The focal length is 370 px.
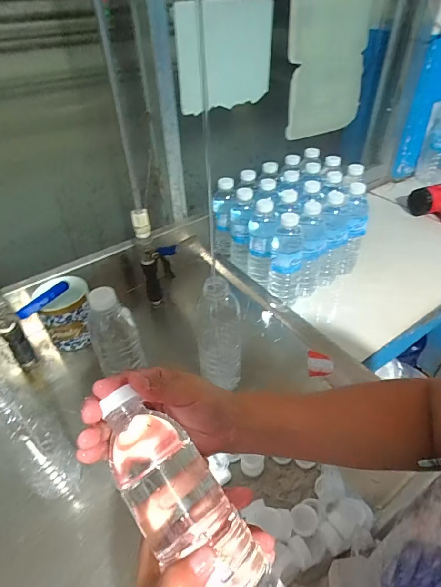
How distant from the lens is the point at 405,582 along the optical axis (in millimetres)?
242

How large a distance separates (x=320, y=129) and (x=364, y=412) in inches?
29.49

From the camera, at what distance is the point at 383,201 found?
1023mm

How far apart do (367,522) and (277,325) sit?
1.117 ft

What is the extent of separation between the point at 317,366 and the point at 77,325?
15.83 inches

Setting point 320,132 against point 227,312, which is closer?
point 227,312

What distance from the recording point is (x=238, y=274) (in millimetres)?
794

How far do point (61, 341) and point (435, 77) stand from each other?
3.765 ft

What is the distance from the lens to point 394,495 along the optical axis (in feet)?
1.48

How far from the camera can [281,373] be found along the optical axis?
0.61m

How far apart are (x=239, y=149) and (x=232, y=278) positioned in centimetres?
28.1

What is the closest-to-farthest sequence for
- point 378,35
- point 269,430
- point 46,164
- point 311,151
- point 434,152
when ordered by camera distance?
point 269,430 < point 46,164 < point 311,151 < point 378,35 < point 434,152

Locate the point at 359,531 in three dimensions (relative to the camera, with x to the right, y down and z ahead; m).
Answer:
(0.149, 0.254, 0.396)

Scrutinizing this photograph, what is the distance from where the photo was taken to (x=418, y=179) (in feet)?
3.84

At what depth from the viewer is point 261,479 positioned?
478mm

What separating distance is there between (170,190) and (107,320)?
15.37 inches

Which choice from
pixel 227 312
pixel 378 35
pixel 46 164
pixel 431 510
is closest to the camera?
pixel 431 510

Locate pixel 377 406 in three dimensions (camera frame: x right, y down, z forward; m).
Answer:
(0.146, 0.105, 0.343)

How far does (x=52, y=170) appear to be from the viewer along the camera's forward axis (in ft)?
2.18

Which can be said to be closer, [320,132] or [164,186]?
[164,186]

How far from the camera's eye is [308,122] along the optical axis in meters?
0.85

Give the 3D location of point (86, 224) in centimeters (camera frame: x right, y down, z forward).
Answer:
(-26.6, -13.8, 73.7)

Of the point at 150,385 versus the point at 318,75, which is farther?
the point at 318,75
